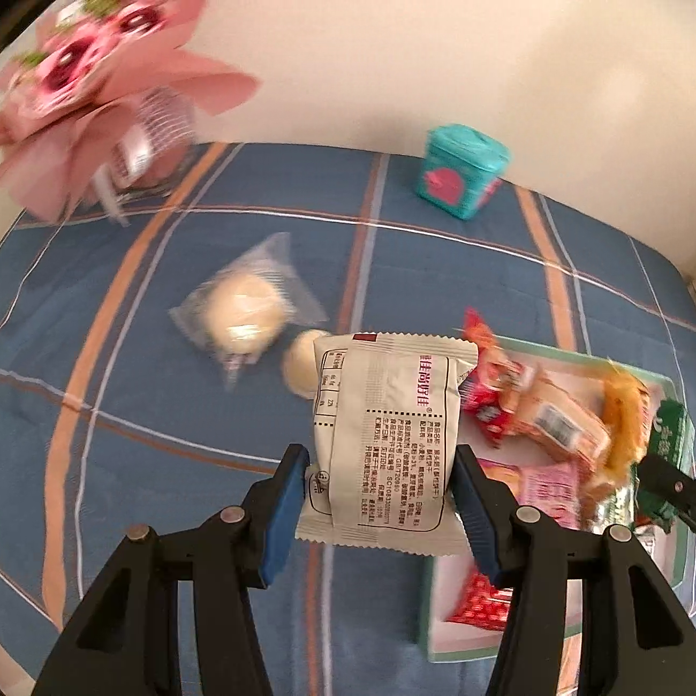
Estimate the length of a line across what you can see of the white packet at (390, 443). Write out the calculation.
True span ≈ 4.9 cm
Edge pixels: (313, 439), (456, 447)
Span in pixels = √((456 − 313)² + (447 − 439)²) = 143 px
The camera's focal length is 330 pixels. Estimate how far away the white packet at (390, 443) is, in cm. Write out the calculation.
Depth = focal length × true span ÷ span in pixels = 330 × 4.9 ÷ 143 = 11.3 cm
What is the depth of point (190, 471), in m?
0.188
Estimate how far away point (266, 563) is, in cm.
6.5
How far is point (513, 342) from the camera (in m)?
0.235
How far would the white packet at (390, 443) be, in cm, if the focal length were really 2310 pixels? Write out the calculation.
Depth = focal length × true span ÷ span in pixels = 2310 × 4.9 ÷ 143 = 79.2 cm
